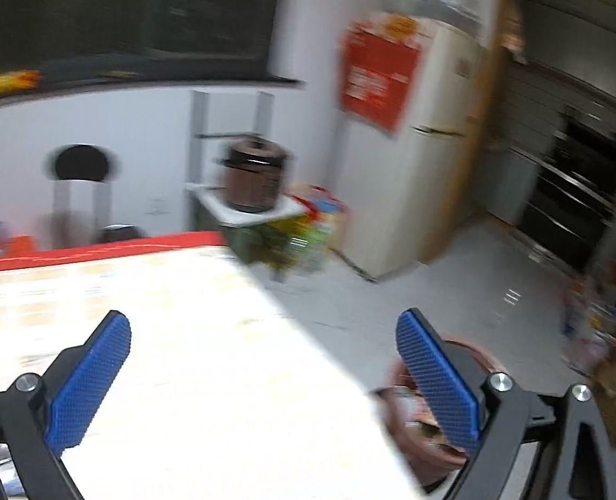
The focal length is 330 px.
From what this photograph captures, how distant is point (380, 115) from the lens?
4.857 feet

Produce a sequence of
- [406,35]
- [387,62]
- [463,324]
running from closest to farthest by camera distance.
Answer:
[406,35]
[387,62]
[463,324]

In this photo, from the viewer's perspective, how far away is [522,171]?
2.577 metres

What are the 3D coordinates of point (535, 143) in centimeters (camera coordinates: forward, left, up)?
(272.0, -240.7, 101.9)

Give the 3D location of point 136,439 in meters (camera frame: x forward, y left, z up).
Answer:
(0.287, 0.180, -0.217)

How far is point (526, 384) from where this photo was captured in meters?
1.363

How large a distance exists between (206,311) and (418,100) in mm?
1286

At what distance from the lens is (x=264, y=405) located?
365mm

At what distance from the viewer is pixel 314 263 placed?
177.0 centimetres

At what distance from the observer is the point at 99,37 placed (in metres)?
0.918

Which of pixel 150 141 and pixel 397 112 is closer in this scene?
pixel 150 141

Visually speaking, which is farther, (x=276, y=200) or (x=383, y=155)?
(x=383, y=155)

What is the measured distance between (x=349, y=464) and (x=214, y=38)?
1.615m

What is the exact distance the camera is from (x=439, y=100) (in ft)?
4.240

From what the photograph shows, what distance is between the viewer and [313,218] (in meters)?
1.754

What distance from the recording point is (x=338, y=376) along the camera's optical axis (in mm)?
390

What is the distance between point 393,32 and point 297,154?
2.784 ft

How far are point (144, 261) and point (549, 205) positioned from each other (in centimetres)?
322.3

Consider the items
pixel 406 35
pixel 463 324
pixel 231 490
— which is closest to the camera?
pixel 231 490

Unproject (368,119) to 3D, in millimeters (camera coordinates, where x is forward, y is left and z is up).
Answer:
(1542, -313, 638)

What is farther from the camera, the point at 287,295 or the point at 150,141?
the point at 287,295

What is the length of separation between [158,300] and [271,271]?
50.16 inches

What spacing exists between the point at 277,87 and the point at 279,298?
1.029m
